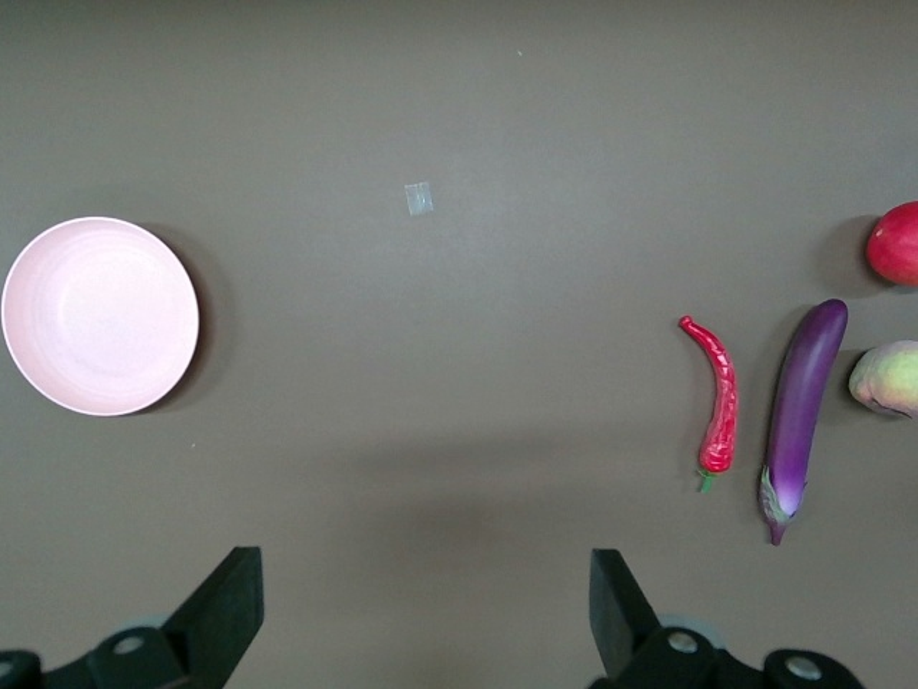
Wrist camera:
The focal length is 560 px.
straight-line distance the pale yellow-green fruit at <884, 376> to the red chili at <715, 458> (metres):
0.16
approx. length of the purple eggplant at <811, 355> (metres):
0.23
